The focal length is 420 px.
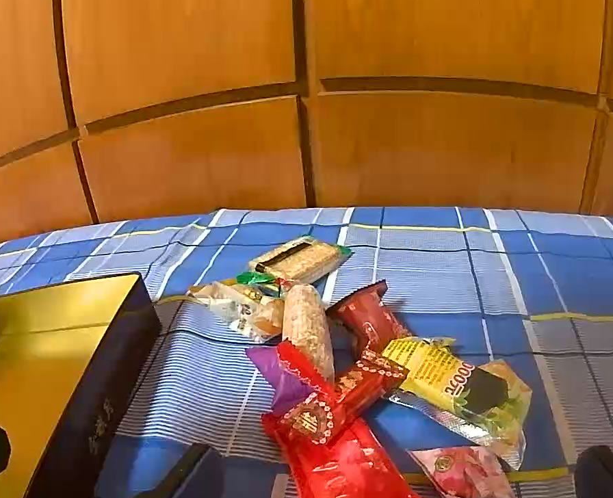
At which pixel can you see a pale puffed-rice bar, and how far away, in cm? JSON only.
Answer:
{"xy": [308, 332], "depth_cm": 24.7}

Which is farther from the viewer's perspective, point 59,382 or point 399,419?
point 59,382

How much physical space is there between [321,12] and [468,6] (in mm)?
176

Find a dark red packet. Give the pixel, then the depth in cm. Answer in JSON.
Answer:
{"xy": [368, 318], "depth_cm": 29.9}

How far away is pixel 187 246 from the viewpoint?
1.612ft

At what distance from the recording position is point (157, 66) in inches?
20.79

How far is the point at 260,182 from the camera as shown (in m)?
0.587

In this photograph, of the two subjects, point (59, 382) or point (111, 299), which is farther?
point (111, 299)

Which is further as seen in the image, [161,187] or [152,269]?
[161,187]

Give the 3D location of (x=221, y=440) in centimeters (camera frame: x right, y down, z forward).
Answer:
(-5.8, 11.7, 24.3)

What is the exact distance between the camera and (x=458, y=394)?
0.742ft

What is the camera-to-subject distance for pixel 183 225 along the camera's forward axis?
1.811ft

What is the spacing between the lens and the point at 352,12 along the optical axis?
1.500 ft

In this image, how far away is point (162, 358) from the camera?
31.6cm

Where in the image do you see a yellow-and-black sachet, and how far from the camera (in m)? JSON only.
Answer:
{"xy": [457, 386], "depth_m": 0.230}

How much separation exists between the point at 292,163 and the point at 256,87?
115 millimetres

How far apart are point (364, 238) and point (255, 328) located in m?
0.201

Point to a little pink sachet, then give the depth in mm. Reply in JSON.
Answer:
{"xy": [467, 475], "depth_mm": 176}

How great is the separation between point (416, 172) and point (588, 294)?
10.94 inches

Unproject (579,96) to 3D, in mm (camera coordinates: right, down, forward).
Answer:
(335, -218, 437)

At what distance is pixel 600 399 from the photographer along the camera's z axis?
0.225 metres

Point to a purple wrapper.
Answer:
[276, 376]
